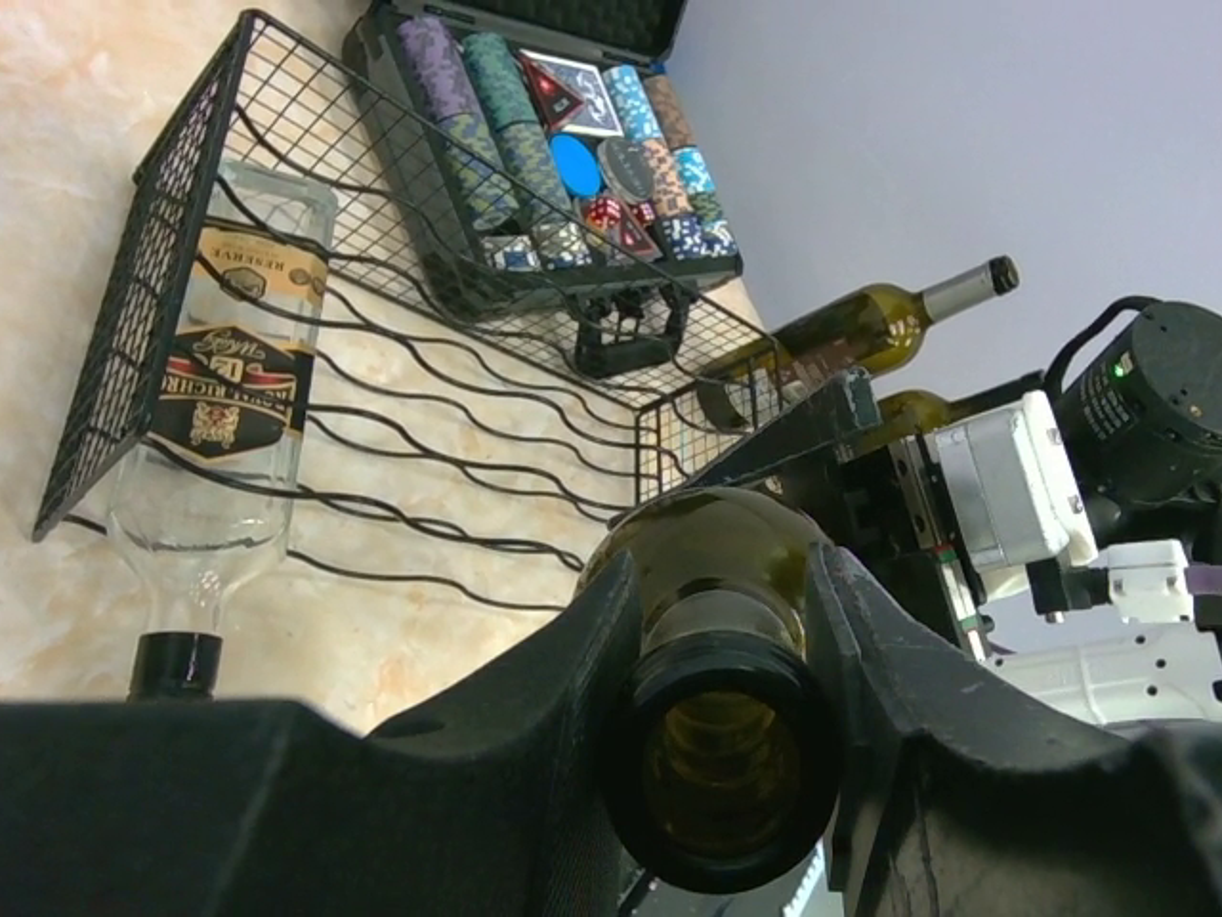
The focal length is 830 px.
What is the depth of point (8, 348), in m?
0.365
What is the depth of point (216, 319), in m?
0.368
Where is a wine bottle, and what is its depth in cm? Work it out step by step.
Location: (865, 329)
Opposite edges: (703, 414), (1012, 262)
Apparent size = √((1012 − 703)² + (414 − 262)²) = 344 px
True size ≈ 28.8 cm
Distance from the camera = focal length × true size / apparent size = 830 × 28.8 / 344 = 69.5 cm
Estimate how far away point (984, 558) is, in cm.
27.4
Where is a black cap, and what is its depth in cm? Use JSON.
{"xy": [178, 658], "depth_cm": 32.6}
